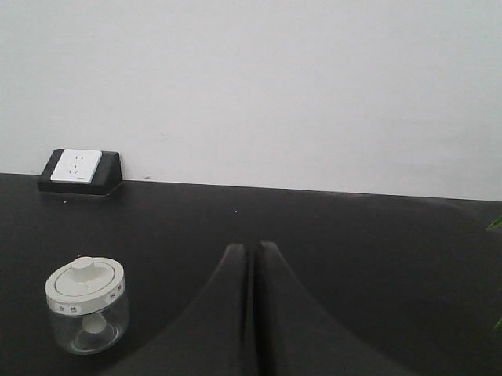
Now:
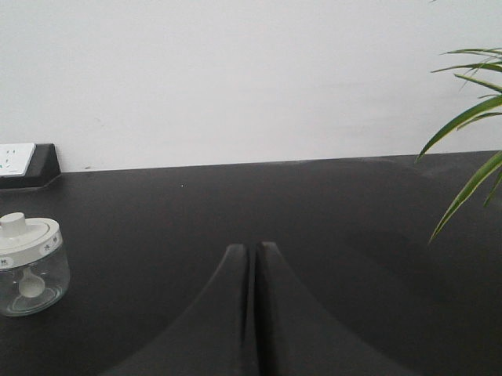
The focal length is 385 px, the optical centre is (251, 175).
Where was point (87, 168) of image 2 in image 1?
[147, 178]
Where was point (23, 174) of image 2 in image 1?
[89, 182]
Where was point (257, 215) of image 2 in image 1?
[310, 260]
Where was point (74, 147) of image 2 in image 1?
[137, 157]
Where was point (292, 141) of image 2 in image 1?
[351, 173]
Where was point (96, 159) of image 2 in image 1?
[156, 170]
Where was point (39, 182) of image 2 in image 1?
[103, 190]
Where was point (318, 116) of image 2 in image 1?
[382, 150]
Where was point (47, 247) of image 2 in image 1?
[112, 295]
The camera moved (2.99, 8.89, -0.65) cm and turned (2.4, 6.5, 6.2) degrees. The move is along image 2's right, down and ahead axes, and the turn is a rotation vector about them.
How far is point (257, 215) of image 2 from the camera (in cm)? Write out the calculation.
In image 1: (310, 260)
Lens distortion: small
With the camera's turn undone = (310, 260) rotated by (-2.4, -6.5, -6.2) degrees = (276, 271)
Disparity in y = 271 - 215 = 56 px
Pixels from centre = 271 - 175 = 96 px
Depth = (focal length * move down - pixels from centre * move ahead) / disparity = (385 * 8.89 - 96 * (-0.65)) / 56 = (3422.65 - (-62.4)) / 56 = 3485.05 / 56 = 62.2 cm
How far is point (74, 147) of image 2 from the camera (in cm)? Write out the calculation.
In image 1: (137, 157)
Lens distortion: small
With the camera's turn undone = (137, 157) rotated by (-2.4, -6.5, -6.2) degrees = (87, 188)
Disparity in y = 188 - 147 = 41 px
Pixels from centre = 188 - 175 = 13 px
Depth = (focal length * move down - pixels from centre * move ahead) / disparity = (385 * 8.89 - 13 * (-0.65)) / 41 = (3422.65 - (-8.45)) / 41 = 3431.1 / 41 = 83.7 cm
